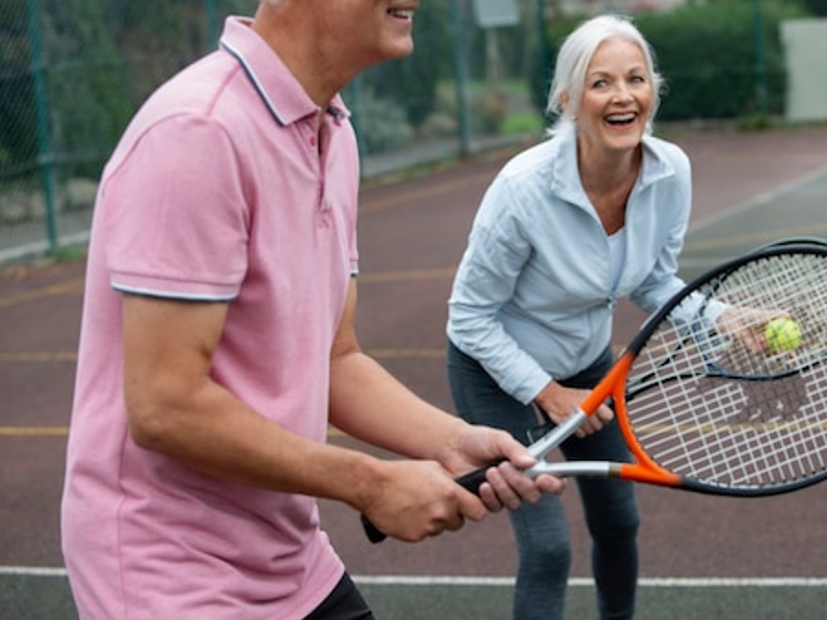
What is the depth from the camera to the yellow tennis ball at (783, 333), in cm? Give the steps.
Edges: (764, 334), (802, 334)
Actual size parallel to the image plane ≈ 8.2 cm
Size in pixels = 802 − 764 = 38 px
Focal length ≈ 1690 px
Depth = focal length × actual size / size in pixels = 1690 × 8.2 / 38 = 364.7 cm
